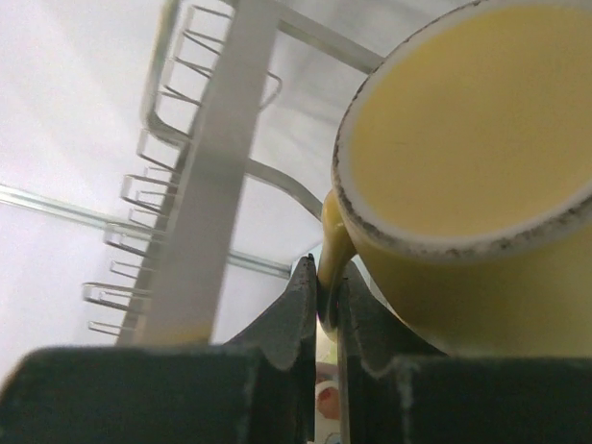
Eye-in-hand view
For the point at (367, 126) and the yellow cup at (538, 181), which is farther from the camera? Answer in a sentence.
Comparing how far the point at (367, 126) and the yellow cup at (538, 181) are from the camera, the farther is the point at (367, 126).
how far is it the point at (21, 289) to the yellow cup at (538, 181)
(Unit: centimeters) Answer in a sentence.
The straight-line distance between the point at (21, 289) and the yellow cup at (538, 181) is 105.4 cm.
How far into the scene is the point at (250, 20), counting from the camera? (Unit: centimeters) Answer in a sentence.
Seen from the camera, the point at (250, 20) lies at a depth of 30.7 cm.
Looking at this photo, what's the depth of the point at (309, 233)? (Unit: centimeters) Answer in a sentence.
Measured from the camera, the point at (309, 233) is 94.7 cm away.
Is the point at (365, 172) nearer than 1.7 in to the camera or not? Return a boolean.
False
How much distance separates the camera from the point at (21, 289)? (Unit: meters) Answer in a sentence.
The camera sees the point at (21, 289) at a depth of 0.912 m.
